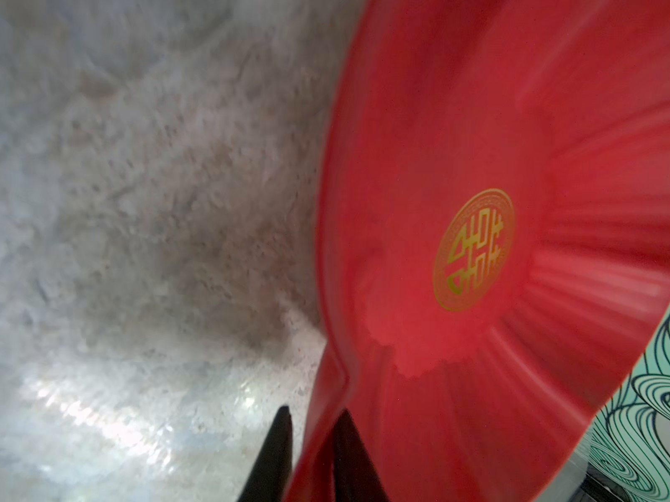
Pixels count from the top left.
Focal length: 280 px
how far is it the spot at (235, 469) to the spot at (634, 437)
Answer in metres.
0.720 m
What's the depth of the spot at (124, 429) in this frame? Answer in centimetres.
7.8 cm
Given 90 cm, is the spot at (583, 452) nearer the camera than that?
yep
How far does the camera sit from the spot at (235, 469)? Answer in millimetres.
107 mm
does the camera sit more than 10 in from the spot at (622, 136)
nope
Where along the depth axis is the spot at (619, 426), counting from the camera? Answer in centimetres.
53.0 cm
